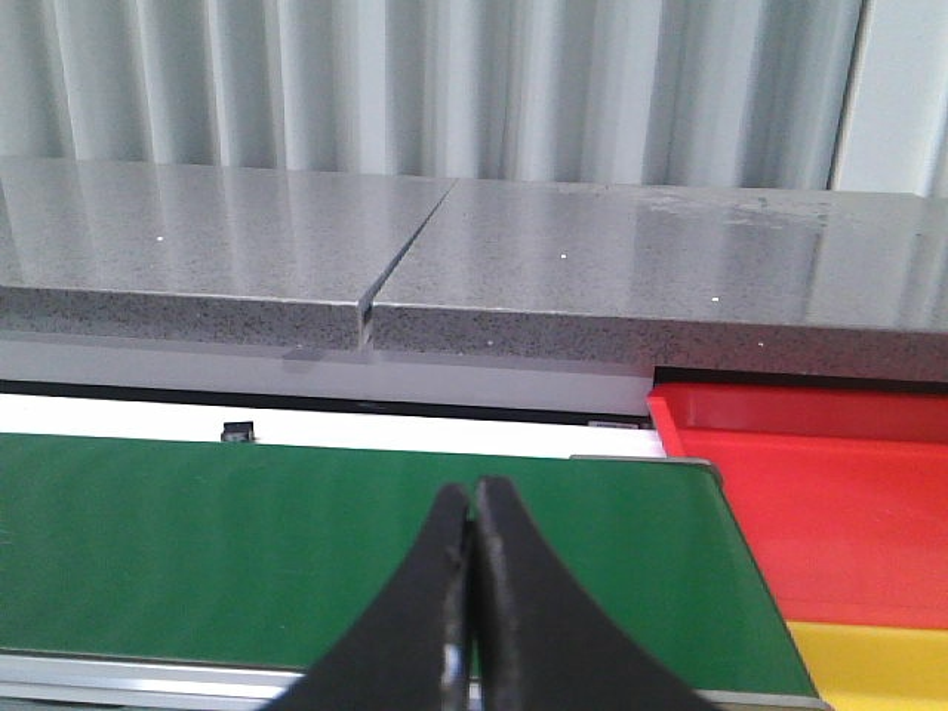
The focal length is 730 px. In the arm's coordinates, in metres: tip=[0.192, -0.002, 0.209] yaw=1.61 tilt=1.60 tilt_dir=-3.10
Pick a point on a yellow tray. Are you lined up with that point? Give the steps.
Yellow tray: pixel (864, 667)
Spot straight below the gripper: below the image
Gap right in the image ≈ 0.170 m
Gap up in the image ≈ 0.166 m
Image right, in the arm's axes = (cos(yaw), sin(yaw)) = (cos(1.61), sin(1.61)) = (-0.039, 0.999)
Image up, in the arm's axes = (-sin(yaw), cos(yaw)) = (-0.999, -0.039)
Move = gap right × image right + gap up × image up = 0.170 × (-0.039, 0.999) + 0.166 × (-0.999, -0.039) = (-0.172, 0.163) m
Target = tip + move = (0.192, -0.002) + (-0.172, 0.163) = (0.020, 0.161) m
Distance to move = √((-0.172)² + 0.163²) = 0.237 m
Lined up (within 0.02 m)? 0.237 ≥ 0.02, so no
